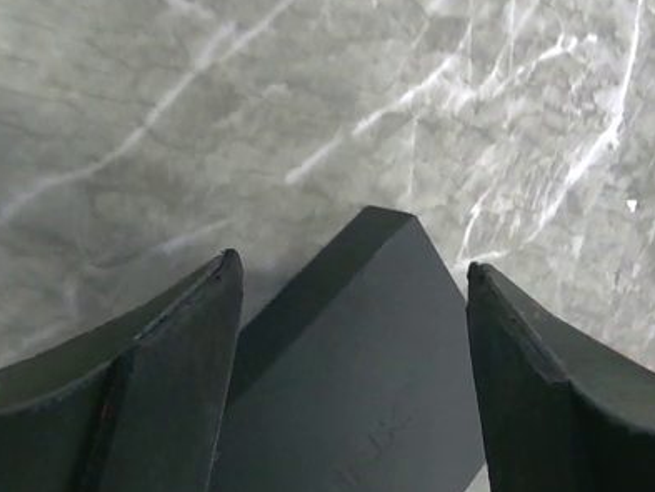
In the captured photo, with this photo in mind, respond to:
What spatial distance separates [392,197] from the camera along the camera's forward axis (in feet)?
0.754

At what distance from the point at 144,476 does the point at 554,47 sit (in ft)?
0.781

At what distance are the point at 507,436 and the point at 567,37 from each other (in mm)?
216

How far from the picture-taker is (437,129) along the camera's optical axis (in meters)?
0.236

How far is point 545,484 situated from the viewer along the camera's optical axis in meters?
0.081

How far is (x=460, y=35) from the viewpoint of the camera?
235mm

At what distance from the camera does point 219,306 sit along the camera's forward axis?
0.132 metres

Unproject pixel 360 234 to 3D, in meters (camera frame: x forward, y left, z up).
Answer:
(0.211, -0.011, 0.004)

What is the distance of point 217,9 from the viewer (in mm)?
184

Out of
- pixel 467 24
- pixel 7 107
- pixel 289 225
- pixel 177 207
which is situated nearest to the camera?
pixel 7 107

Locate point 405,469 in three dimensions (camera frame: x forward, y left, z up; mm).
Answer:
(219, -26, -73)

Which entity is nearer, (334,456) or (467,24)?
(334,456)

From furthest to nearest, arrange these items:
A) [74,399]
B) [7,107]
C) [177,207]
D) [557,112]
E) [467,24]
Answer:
[557,112] > [467,24] > [177,207] > [7,107] > [74,399]

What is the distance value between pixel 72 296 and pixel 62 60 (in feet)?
0.198

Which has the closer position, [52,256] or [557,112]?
[52,256]

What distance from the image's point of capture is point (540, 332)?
0.326 feet

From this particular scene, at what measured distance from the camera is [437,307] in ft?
0.704

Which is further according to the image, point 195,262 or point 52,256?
point 195,262

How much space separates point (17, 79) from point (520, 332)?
5.23 inches

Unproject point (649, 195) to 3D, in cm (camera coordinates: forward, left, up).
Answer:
(32.0, -16.5, 2.5)

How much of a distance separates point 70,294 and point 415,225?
0.100 meters

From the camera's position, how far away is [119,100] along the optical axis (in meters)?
0.174
